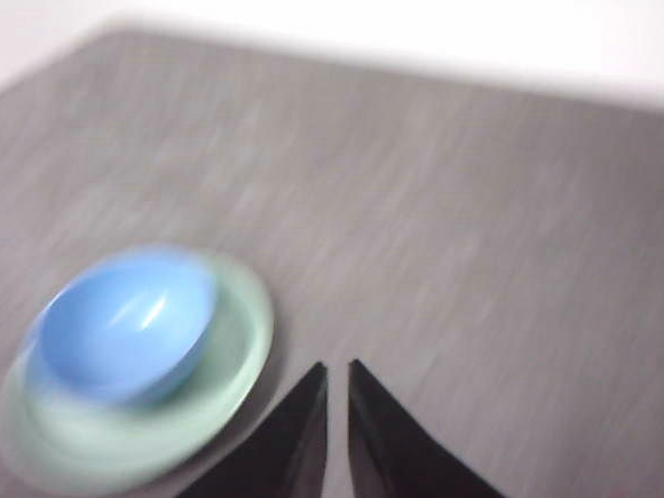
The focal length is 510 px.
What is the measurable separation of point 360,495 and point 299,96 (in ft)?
2.318

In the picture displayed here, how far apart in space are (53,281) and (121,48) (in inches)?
21.71

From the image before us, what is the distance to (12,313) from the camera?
1.602 ft

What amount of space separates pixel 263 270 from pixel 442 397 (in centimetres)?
21.0

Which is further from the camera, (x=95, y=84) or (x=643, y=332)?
(x=95, y=84)

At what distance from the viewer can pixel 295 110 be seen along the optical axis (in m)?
0.729

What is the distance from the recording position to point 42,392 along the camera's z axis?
42.4 centimetres

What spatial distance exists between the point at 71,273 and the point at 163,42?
0.548 m

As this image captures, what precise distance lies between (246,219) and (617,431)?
0.393 metres

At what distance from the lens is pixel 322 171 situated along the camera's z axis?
0.623 meters

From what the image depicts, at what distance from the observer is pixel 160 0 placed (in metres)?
0.920

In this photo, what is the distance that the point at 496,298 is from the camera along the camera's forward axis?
467mm

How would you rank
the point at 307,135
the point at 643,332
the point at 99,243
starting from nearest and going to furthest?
the point at 643,332 → the point at 99,243 → the point at 307,135

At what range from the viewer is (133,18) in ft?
3.192

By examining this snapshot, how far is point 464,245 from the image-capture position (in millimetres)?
518

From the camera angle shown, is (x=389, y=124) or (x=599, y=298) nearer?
(x=599, y=298)

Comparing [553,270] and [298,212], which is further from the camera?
[298,212]

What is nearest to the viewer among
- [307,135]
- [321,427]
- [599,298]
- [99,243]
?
[321,427]

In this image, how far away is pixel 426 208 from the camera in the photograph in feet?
1.846

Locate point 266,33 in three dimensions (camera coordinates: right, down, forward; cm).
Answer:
(-10.9, -35.8, 86.6)

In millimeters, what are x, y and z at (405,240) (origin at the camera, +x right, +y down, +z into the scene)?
(76, -8, 528)

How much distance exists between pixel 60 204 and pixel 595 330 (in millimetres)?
576

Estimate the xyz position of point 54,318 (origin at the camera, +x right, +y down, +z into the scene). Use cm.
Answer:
(-22.0, 5.5, 41.2)
